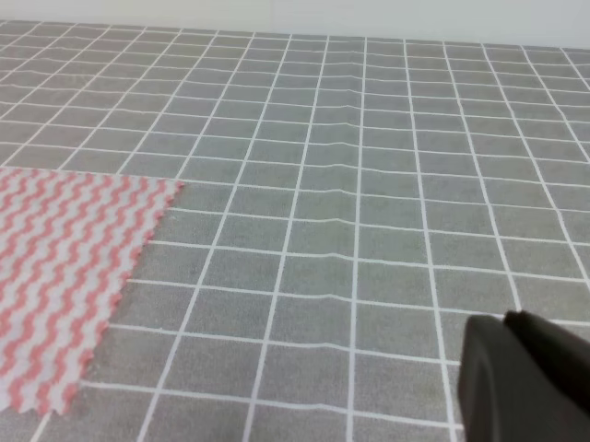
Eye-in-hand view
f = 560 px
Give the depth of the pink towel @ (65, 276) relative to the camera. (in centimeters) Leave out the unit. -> 34.1
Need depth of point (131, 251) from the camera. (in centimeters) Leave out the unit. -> 36.0
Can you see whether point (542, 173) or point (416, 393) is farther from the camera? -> point (542, 173)
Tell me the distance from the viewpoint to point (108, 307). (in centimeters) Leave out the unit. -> 31.9
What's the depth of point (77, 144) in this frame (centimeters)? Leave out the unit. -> 48.1
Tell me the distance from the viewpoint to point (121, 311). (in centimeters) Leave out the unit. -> 31.9
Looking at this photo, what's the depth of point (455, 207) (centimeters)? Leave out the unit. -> 40.4
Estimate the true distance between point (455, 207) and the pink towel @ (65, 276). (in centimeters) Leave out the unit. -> 26.7
